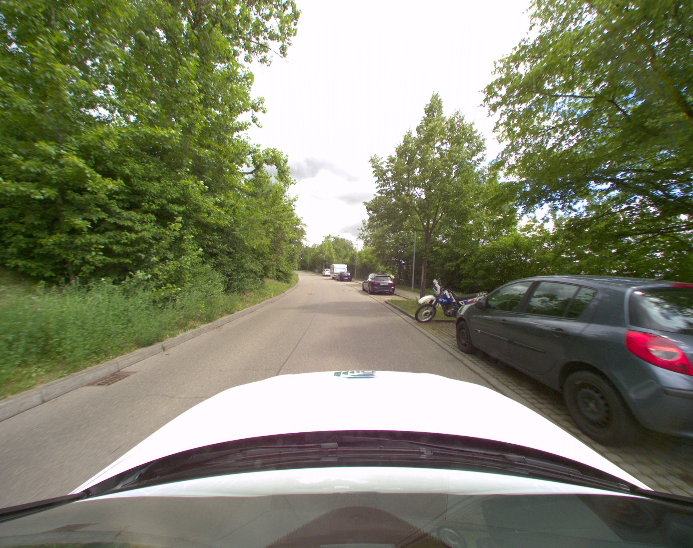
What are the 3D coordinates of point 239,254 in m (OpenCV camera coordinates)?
(-4.74, -0.76, 10.98)

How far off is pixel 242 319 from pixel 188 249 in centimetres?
292

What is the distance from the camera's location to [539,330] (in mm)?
2990

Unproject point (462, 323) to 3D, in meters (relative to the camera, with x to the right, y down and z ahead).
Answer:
(2.13, 0.96, 4.96)

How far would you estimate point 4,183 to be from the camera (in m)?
4.73

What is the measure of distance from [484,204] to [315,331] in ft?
23.3

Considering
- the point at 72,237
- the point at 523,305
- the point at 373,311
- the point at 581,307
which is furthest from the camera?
the point at 373,311

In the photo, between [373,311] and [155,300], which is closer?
[155,300]

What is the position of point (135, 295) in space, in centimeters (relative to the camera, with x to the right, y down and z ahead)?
(-459, 47, 550)

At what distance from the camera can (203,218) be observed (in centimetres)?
746

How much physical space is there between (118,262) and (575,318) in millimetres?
7785

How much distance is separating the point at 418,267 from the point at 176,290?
2064 cm

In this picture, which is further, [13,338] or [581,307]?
[13,338]

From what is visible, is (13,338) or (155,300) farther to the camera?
(155,300)

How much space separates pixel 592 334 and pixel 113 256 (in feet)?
26.6

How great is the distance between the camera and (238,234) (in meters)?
9.48

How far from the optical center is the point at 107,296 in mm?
4864

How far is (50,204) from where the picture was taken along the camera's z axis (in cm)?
515

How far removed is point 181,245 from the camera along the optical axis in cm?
725

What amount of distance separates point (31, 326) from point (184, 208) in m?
3.92

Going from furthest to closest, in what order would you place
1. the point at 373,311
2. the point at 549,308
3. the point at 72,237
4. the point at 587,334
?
the point at 373,311 > the point at 72,237 > the point at 549,308 > the point at 587,334

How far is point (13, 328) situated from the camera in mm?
3246

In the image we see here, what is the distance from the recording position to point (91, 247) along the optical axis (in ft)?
17.2
